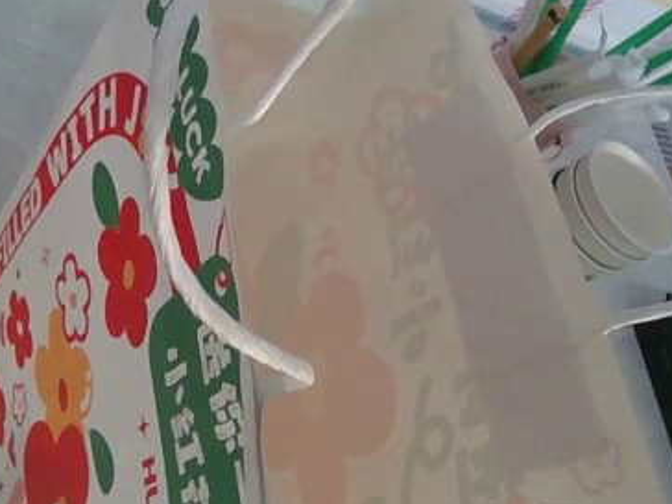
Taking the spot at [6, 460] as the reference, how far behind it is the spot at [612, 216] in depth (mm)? 206
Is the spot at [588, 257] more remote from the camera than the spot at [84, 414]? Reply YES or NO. YES
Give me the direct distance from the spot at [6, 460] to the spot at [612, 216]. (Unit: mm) 403
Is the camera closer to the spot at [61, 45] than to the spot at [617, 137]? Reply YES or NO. YES
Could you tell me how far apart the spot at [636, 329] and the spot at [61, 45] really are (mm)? 573
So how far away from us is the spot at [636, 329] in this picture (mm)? 730
